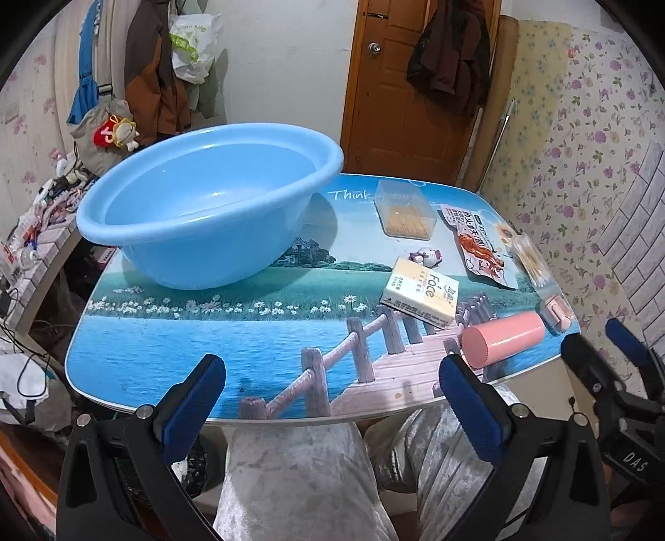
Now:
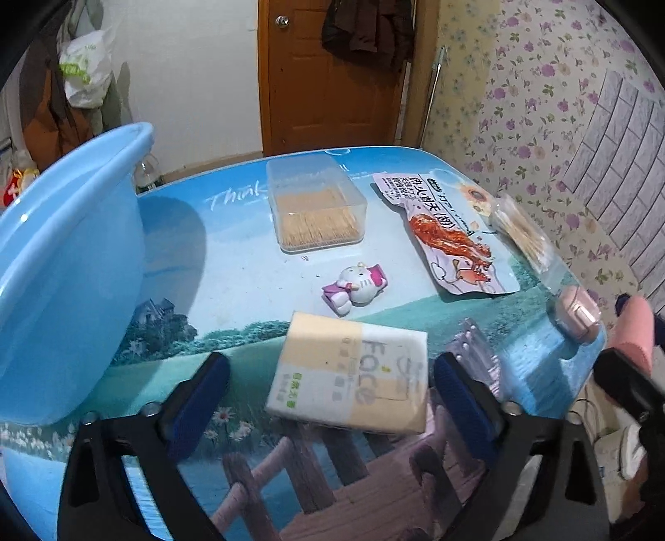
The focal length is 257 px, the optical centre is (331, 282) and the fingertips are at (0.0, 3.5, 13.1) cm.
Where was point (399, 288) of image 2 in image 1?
[447, 266]
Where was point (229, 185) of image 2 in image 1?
[346, 188]
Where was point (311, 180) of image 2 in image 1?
[403, 198]
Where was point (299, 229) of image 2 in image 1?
[397, 224]
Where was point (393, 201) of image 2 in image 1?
[450, 223]
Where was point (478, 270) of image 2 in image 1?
[493, 270]
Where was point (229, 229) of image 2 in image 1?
[350, 214]
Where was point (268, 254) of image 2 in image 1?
[376, 234]
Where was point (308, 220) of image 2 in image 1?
[402, 221]
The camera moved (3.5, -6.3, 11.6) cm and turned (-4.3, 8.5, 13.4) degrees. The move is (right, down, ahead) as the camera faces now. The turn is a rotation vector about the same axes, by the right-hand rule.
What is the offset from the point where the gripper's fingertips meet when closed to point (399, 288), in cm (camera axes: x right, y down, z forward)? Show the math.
Match in image 1: (447, 266)
Lens distortion: too large to triangulate
Depth by eye ~ 15.3 cm
Right of the camera = (x - centre x) * depth / focal length = (399 - 331) * 15.3 / 257 = 4.0 cm
Down from the camera = (y - centre y) * depth / focal length = (288 - 282) * 15.3 / 257 = 0.4 cm
From the fingertips = (right, down, depth) - fingertips = (4.0, 0.4, 15.3) - (0.0, 3.5, 13.1) = (4.0, -3.1, 2.2) cm
Would the fingertips close on that exact spot? no
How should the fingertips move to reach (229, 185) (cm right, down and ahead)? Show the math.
Match in image 1: (346, 188)
Lens distortion: too large to triangulate
Depth by eye ~ 23.0 cm
Right of the camera ~ -10.3 cm
Down from the camera ~ -9.7 cm
From the fingertips = (right, down, depth) - fingertips = (-10.3, -9.7, 23.0) - (0.0, 3.5, 13.1) = (-10.3, -13.2, 9.9) cm
Would the fingertips close on that exact spot? no
